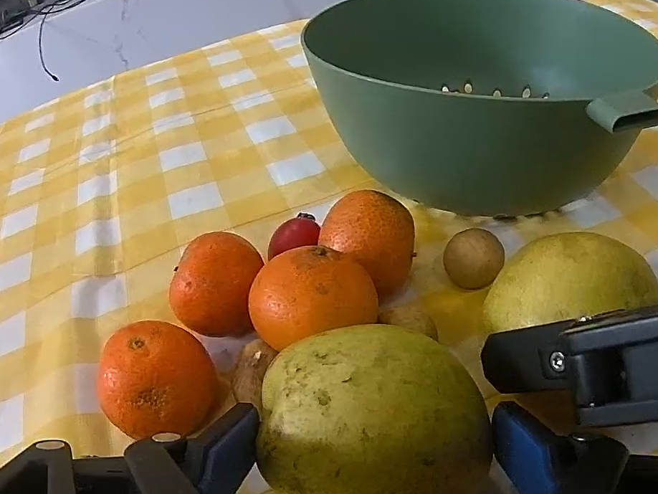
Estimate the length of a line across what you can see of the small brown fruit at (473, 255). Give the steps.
Real size ≈ 2.7 cm
Edges: (473, 228), (473, 290)
Size in the image = 290 - 228 = 62 px
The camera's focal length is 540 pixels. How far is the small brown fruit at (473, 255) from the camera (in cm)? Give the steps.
Distance from the camera = focal length × real size / size in the image = 540 × 2.7 / 62 = 23.5 cm
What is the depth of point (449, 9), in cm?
32.5
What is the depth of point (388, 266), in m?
0.205
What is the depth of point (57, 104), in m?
0.432
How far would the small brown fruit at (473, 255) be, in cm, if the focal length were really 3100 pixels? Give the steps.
Distance from the camera = focal length × real size / size in the image = 3100 × 2.7 / 62 = 135.0 cm
